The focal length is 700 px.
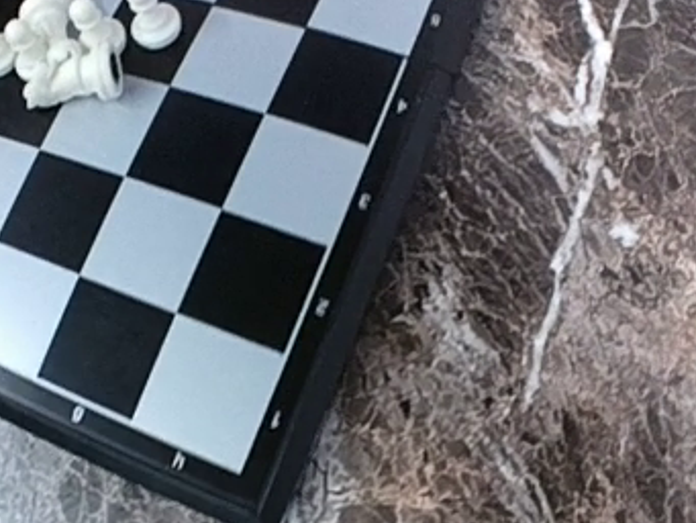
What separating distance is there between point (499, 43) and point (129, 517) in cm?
18.9

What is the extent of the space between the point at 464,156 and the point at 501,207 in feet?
0.06

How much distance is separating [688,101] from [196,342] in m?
0.18

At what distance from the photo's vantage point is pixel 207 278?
7.36 inches

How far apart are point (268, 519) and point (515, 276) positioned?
3.87 inches

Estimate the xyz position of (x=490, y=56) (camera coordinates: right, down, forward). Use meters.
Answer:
(0.048, -0.068, 0.223)

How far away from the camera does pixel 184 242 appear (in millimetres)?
190

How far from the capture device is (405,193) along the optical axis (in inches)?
7.76

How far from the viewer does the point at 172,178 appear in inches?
7.71

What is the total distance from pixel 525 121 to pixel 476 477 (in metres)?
0.11

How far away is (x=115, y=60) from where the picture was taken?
0.668 feet

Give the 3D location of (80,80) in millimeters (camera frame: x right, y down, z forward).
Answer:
(-81, -57, 201)

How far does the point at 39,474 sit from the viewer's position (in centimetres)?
18.9

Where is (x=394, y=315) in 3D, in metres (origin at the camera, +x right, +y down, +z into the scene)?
(0.013, 0.015, 0.200)

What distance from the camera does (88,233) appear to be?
0.19 metres

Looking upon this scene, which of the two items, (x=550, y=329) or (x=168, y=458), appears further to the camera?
(x=550, y=329)

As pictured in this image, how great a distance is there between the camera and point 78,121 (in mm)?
202

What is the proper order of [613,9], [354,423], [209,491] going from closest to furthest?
[209,491] → [354,423] → [613,9]

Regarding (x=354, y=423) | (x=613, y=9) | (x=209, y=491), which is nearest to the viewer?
(x=209, y=491)

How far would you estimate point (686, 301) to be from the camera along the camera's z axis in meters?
0.20

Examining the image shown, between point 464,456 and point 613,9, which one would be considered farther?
point 613,9

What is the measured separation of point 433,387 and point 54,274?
113 mm

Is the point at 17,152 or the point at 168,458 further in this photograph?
the point at 17,152
